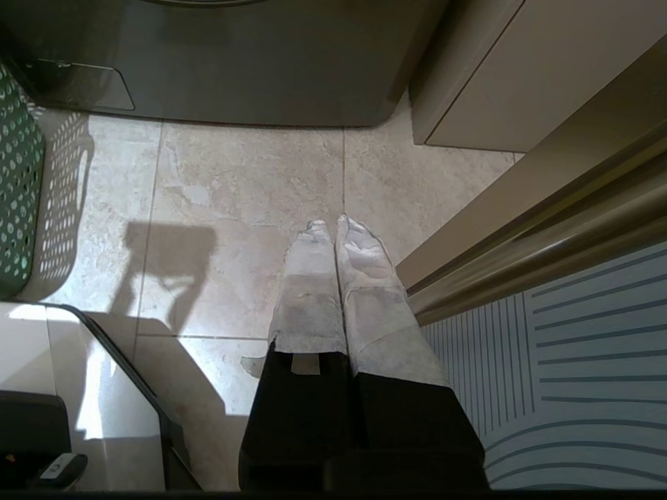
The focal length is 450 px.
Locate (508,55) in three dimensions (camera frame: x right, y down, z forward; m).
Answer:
(0.239, -0.268, 0.628)

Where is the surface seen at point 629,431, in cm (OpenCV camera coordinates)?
(14.9, 9.2, 23.6)

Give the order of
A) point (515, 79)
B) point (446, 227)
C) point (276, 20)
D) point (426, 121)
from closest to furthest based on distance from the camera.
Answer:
point (446, 227) → point (276, 20) → point (515, 79) → point (426, 121)

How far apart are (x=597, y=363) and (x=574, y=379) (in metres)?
0.022

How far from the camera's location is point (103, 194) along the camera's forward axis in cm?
74.5

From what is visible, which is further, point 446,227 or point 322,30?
point 322,30

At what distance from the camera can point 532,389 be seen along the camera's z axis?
1.031ft

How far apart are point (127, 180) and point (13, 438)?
0.469 m

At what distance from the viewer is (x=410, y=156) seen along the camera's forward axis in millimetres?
863

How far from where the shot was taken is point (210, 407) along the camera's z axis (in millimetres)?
686

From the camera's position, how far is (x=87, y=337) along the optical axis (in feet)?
1.482

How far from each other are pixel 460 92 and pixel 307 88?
0.240 metres

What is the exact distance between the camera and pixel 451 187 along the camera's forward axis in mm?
860

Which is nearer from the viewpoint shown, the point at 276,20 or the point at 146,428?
the point at 146,428

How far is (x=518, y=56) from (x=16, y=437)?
761mm

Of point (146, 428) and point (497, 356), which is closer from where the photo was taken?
point (497, 356)

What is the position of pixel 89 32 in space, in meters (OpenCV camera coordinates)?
(-0.336, -0.301, 0.581)

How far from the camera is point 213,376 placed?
0.699m

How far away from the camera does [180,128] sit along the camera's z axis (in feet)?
2.629

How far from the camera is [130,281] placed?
71.5 cm

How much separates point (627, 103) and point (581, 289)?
0.112 metres

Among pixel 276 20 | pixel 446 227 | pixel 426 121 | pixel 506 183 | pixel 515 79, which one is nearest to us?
pixel 506 183

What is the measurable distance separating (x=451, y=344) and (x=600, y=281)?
20.2 cm
